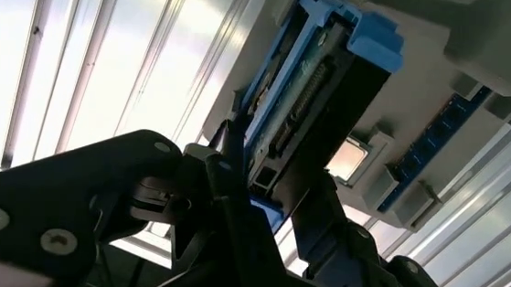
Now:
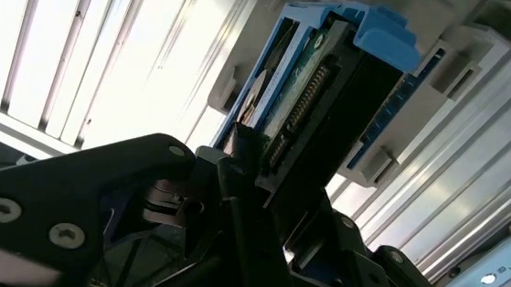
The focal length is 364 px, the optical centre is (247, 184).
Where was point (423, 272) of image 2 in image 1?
out of view
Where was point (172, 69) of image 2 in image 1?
[156, 94]
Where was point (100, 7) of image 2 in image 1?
[61, 21]
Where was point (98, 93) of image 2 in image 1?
[69, 125]
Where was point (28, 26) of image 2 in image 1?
out of view
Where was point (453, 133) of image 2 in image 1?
[510, 162]
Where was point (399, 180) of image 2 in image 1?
[440, 216]
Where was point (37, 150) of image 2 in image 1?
hidden
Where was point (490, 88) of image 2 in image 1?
out of view
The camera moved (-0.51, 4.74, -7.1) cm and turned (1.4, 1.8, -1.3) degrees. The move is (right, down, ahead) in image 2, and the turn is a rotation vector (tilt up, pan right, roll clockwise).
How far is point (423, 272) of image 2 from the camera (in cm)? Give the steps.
In image 1: out of view, so can't triangulate
Estimated depth ≈ 49.0 cm
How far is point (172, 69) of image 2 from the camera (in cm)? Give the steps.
In image 1: (156, 94)
Lens distortion: small
With the camera's turn undone = (156, 94) rotated by (-1.4, -1.8, 1.3) degrees = (146, 101)
Shift in y = 101 - 69 = 32 px
Pixels from centre = 101 - 184 = -83 px
Depth = (focal length * move down - pixels from centre * move ahead) / shift = (364 * 4.74 - (-83) * (-7.1)) / 32 = (1725.36 - 589.3) / 32 = 1136.06 / 32 = 35.5 cm
